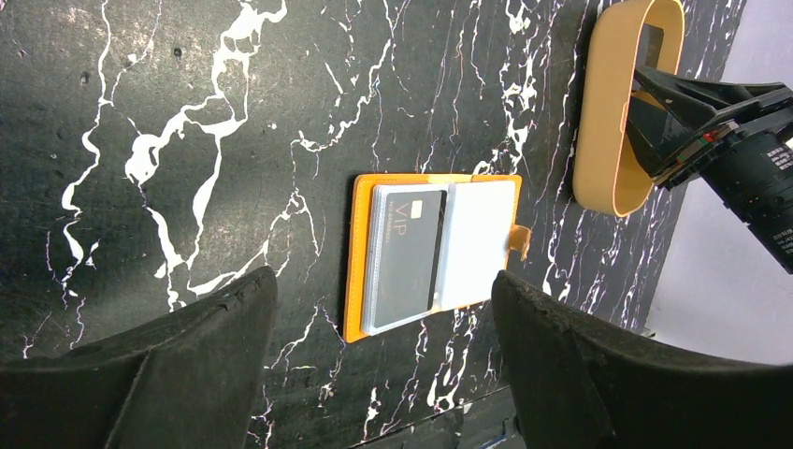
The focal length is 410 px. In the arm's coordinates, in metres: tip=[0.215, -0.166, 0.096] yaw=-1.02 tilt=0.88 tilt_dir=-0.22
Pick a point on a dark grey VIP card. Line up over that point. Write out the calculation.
Dark grey VIP card: at (414, 208)
Spot straight below the gripper: (282, 227)
Offset right in the image ≈ 0.081 m
Offset up in the image ≈ 0.001 m
Image right, in the arm's axes = (cos(yaw), sin(yaw)) = (cos(-1.02), sin(-1.02)) = (0.523, -0.852)
Image up, in the arm's axes = (-sin(yaw), cos(yaw)) = (0.852, 0.523)
Move = offset right × image right + offset up × image up = 0.081 × (0.523, -0.852) + 0.001 × (0.852, 0.523) = (0.043, -0.068) m
New position = tip + move = (0.215, -0.166) + (0.043, -0.068) = (0.258, -0.234) m
Distance to move = √(0.043² + (-0.068)²) = 0.080 m
Lined up already (within 0.02 m)? 0.080 ≥ 0.02, so no
